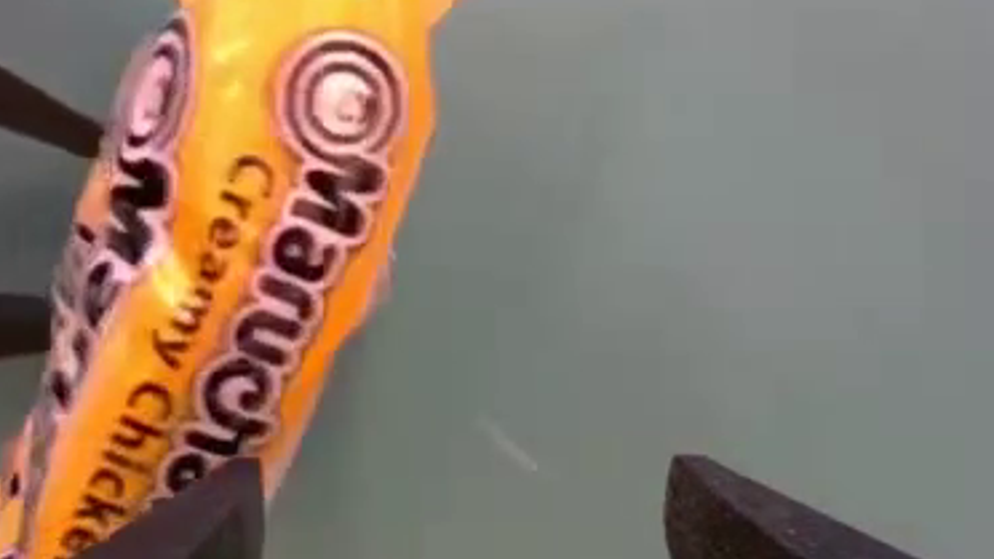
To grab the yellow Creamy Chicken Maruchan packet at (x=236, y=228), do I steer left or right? left
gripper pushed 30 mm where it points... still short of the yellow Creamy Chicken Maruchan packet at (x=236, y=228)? No.
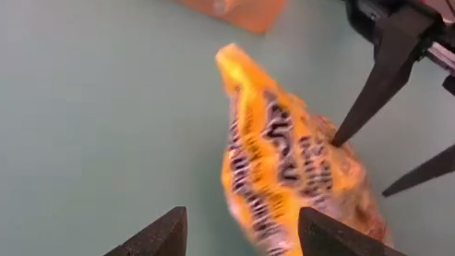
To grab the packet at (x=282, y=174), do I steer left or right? right
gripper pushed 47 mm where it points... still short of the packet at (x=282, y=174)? No.
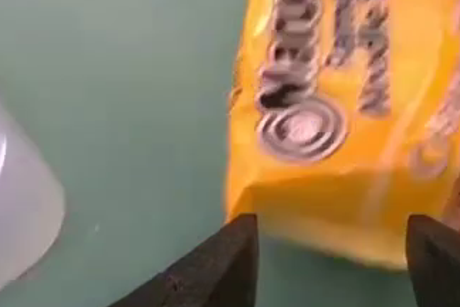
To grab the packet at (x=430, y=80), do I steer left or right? right
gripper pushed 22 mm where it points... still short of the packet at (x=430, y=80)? No.
